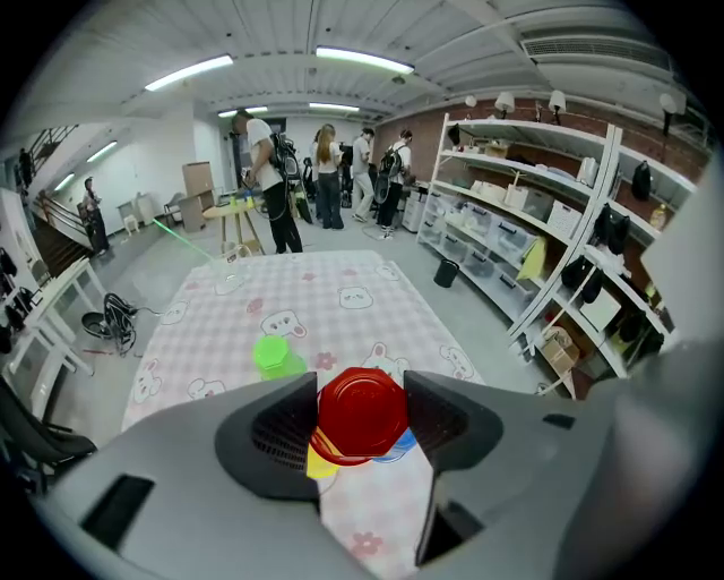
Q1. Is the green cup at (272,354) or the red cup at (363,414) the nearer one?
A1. the red cup

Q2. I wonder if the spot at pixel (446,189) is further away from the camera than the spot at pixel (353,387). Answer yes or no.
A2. yes

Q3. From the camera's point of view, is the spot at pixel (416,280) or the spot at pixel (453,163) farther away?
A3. the spot at pixel (453,163)

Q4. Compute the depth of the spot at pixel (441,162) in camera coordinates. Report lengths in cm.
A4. 199.2 cm

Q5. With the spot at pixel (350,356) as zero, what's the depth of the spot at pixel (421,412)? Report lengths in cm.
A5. -21.4 cm

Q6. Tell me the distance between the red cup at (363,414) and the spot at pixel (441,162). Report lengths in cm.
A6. 295.0 cm

